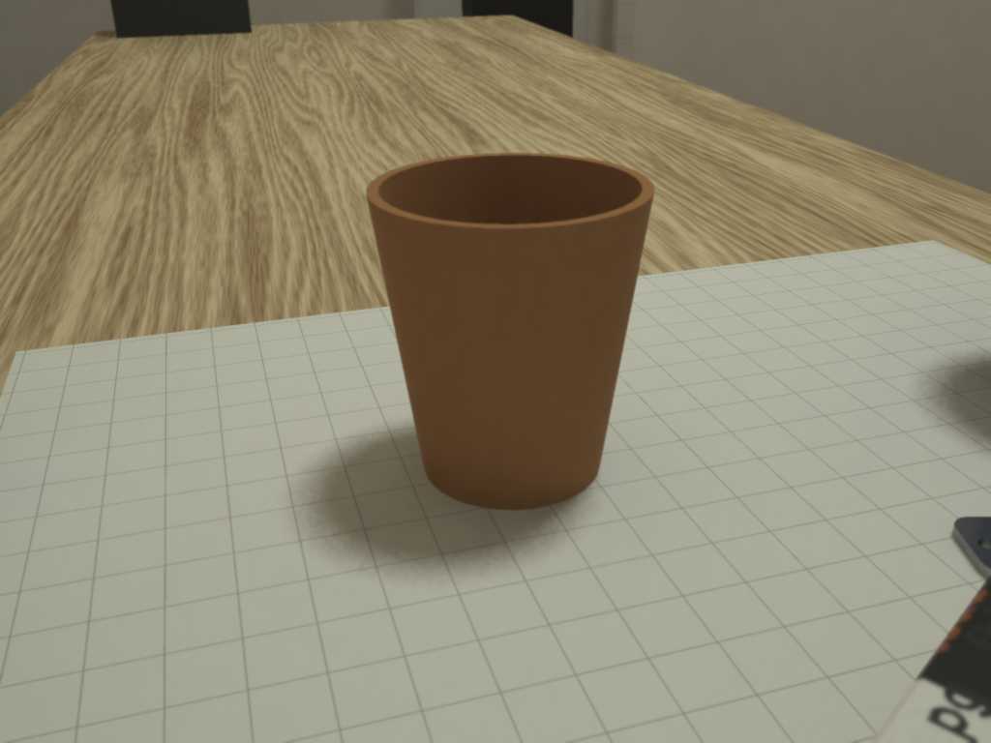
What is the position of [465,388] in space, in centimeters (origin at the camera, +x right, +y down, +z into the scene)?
(-0.8, 0.4, 23.9)

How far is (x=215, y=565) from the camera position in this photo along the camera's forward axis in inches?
9.35

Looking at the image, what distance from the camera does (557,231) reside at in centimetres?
21.5

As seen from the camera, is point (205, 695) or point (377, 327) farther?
point (377, 327)

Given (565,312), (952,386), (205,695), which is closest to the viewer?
(205,695)

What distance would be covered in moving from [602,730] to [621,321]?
10.0 cm

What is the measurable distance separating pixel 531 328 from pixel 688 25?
2.862 m

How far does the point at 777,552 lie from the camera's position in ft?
0.785

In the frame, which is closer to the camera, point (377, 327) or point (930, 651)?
point (930, 651)

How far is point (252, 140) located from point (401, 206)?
456 millimetres

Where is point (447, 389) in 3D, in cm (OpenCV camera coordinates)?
(-1.2, 0.4, 24.2)

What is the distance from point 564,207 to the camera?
0.904 ft

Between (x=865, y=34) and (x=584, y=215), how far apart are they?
9.088 ft

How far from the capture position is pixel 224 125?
72.8 centimetres

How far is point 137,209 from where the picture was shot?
52.5cm

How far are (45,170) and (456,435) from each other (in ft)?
1.545

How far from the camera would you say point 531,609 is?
0.725ft

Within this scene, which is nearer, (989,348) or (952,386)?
(952,386)

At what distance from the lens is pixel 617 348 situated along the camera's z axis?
249 mm

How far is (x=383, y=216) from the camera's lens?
22.9cm

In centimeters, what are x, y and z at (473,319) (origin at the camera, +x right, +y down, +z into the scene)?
(-0.5, -1.2, 22.7)

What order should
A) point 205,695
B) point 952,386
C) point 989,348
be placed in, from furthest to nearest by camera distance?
point 989,348
point 952,386
point 205,695

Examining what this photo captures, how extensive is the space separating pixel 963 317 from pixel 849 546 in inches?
6.79
